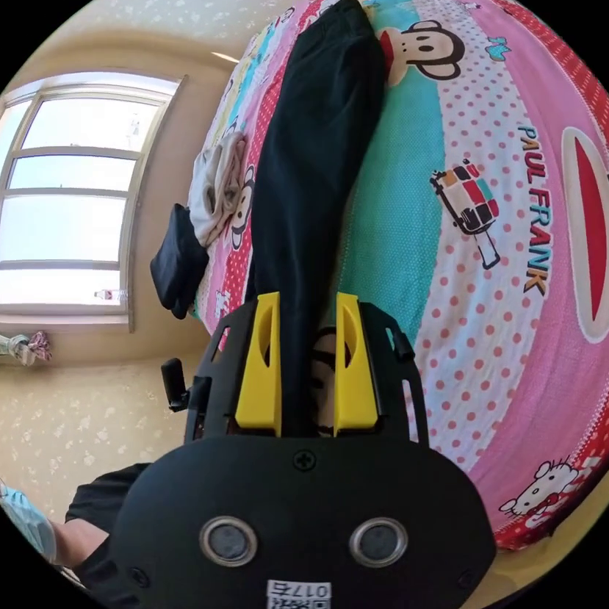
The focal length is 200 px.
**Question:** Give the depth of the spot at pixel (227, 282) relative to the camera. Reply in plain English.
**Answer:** About 462 mm.

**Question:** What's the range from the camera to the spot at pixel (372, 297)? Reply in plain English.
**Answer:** Depth: 213 mm.

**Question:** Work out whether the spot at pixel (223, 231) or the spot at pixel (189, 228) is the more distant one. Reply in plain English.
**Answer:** The spot at pixel (189, 228) is further away.

